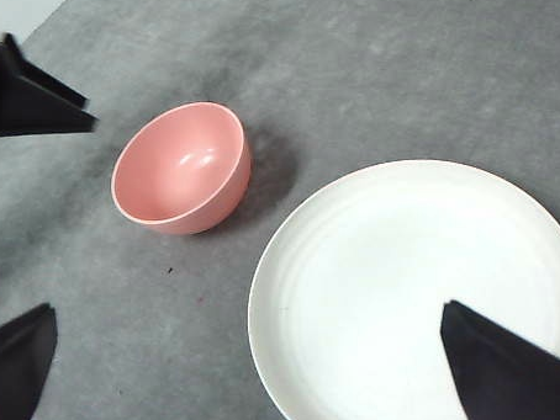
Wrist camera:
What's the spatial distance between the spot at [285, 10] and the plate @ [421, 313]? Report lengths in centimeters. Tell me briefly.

Around 37.1cm, point to point.

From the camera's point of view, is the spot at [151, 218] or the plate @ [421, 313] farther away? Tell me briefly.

The spot at [151, 218], I'd say.

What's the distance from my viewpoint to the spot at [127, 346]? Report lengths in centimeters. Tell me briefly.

The camera is 43.1cm from the spot at [127, 346].

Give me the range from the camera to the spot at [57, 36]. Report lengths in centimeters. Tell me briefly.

The depth is 75.1cm.

